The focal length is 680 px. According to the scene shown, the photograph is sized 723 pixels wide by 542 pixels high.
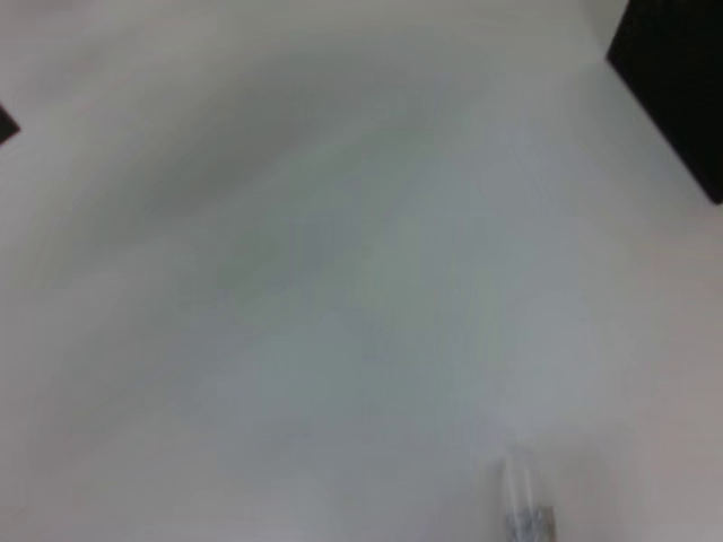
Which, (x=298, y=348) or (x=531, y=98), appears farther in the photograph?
(x=531, y=98)

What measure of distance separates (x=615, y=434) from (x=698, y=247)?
0.232ft

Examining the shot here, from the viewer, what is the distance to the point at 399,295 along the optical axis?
9.10 inches

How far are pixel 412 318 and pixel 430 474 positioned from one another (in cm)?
5.0

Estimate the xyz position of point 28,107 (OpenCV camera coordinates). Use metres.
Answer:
(-0.132, -0.064, 0.268)

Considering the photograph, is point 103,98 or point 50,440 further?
point 103,98

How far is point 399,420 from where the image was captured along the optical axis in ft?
0.71

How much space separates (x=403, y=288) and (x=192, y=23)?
143mm

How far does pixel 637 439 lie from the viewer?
210 millimetres

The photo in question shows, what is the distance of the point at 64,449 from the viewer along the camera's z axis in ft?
0.72

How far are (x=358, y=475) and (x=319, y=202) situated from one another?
9.6 centimetres

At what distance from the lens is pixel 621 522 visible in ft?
0.66

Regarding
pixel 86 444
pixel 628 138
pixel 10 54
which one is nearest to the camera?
pixel 86 444

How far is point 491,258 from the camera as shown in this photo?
234mm

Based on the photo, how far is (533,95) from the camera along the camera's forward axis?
10.11 inches

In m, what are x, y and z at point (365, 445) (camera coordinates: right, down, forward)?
(-0.001, 0.054, 0.214)

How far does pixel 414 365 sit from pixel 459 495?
4.2 cm

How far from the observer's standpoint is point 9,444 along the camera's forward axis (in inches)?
8.68

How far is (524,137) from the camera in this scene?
25.1 centimetres

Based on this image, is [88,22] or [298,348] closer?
[298,348]

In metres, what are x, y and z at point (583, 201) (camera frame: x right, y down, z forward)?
(0.075, -0.025, 0.240)

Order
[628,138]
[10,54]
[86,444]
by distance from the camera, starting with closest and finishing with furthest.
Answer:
[86,444], [628,138], [10,54]

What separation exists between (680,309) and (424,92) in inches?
4.70
